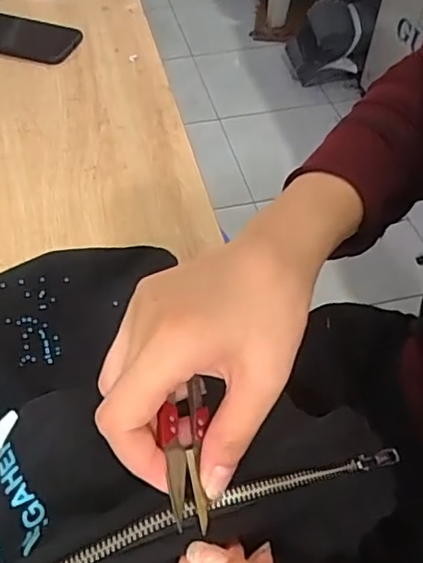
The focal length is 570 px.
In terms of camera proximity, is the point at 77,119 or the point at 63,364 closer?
the point at 63,364

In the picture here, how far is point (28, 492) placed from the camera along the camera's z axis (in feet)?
1.12

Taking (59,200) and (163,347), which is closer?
(163,347)

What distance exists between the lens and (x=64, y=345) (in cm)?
43.7

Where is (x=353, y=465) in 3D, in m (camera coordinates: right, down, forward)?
(0.070, 0.090, 0.300)

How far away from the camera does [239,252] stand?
0.868 ft

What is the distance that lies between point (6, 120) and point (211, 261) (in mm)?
450

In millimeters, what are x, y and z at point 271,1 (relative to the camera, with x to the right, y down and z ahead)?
(226, -1063, 2046)

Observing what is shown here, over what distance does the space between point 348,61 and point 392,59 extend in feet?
0.74

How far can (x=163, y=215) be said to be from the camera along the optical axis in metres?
0.53

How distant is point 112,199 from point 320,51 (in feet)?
4.85

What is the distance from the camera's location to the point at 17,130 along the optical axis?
1.958 ft

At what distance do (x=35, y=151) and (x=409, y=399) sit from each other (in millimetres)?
420

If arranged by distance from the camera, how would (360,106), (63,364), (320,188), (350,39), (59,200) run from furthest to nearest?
(350,39) > (59,200) > (63,364) > (360,106) > (320,188)

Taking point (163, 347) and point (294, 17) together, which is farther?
point (294, 17)

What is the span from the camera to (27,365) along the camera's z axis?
0.42m

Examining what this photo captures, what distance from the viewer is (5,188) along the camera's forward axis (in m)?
0.55

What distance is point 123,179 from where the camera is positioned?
1.836 feet

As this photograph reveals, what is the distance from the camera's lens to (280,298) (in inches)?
9.93

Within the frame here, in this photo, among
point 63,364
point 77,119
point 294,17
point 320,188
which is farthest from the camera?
point 294,17

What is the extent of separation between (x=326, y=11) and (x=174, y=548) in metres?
1.78

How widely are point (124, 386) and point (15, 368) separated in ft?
0.72

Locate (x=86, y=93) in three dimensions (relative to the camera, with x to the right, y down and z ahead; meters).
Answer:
(-0.150, -0.225, 0.646)
